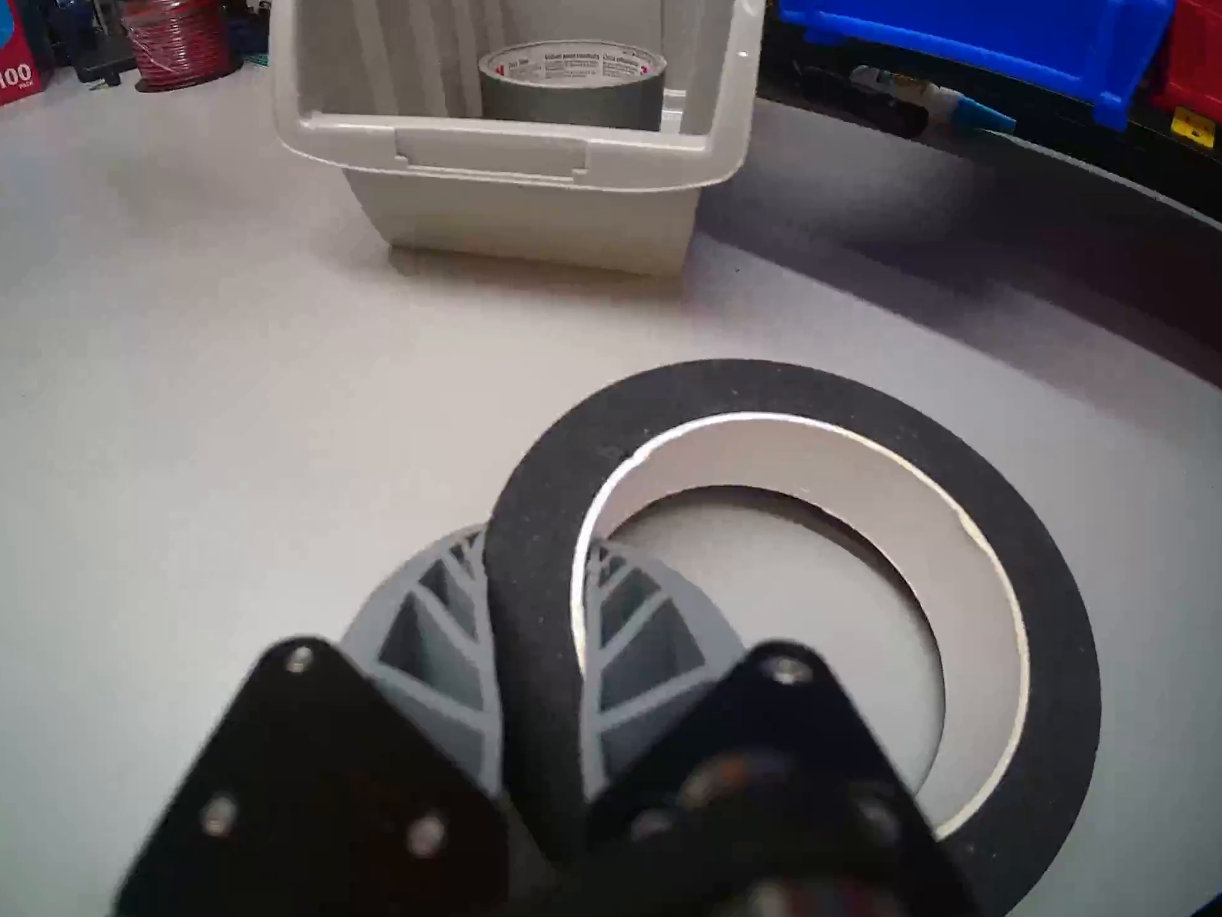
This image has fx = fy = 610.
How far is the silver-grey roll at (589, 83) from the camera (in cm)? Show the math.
Physical size ≈ 8.3 cm
Endpoints: (479, 76), (663, 88)
Size in pixels = sqrt((663 - 479)^2 + (88 - 76)^2) = 184 px
Depth = focal length * physical size / size in pixels = 610 * 8.3 / 184 = 27.5 cm
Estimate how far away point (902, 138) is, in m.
0.34
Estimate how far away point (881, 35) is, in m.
0.15
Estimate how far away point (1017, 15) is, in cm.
12.3
